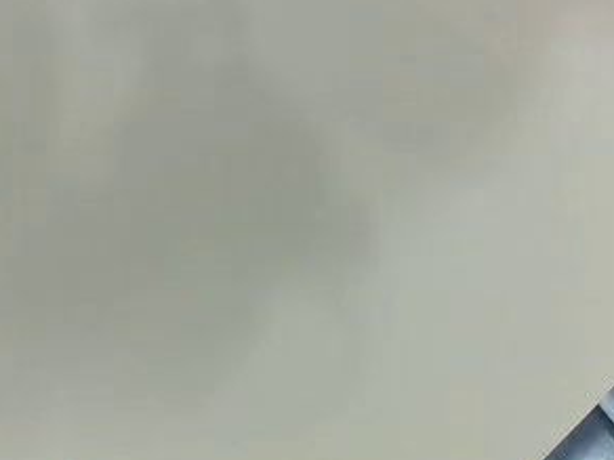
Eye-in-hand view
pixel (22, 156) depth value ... 37.5 cm
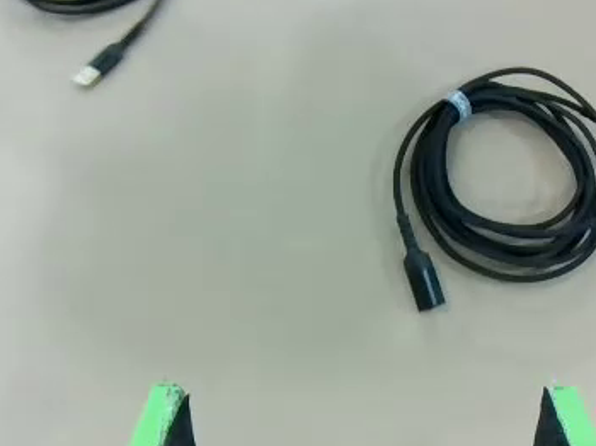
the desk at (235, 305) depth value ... 33.3 cm
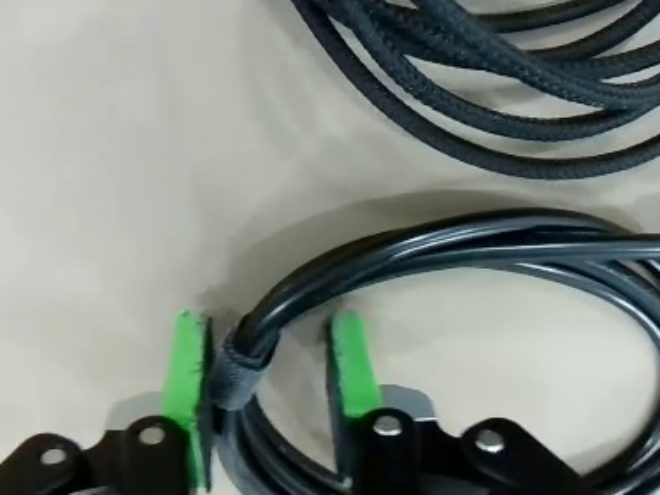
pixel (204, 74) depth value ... 13.0 cm
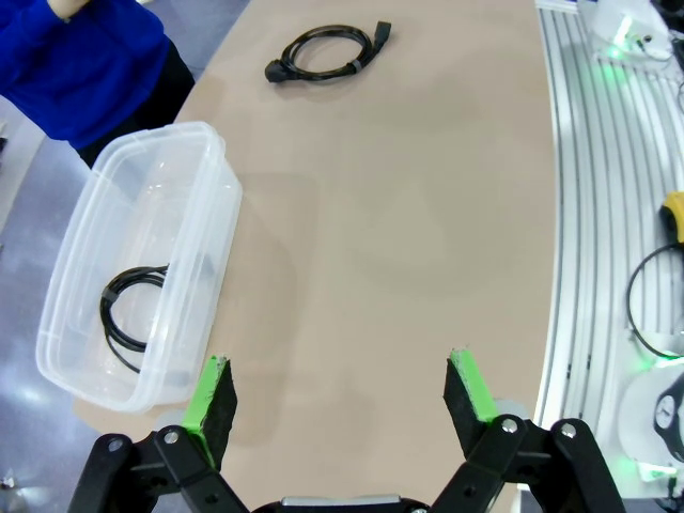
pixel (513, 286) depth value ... 37.8 cm
